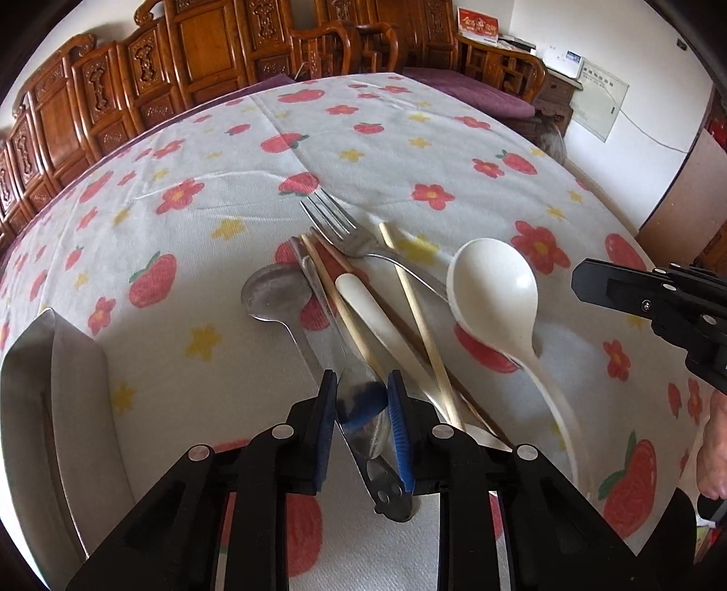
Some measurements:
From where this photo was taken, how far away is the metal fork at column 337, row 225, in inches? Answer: 7.4 in.
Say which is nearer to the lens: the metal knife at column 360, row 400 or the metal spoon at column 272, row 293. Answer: The metal knife.
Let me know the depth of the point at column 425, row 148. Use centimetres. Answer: About 25.5 cm.
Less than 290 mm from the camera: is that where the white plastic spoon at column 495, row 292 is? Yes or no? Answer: Yes.
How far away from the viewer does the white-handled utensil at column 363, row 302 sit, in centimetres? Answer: Roughly 14.9 cm.
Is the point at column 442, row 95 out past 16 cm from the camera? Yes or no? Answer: Yes.
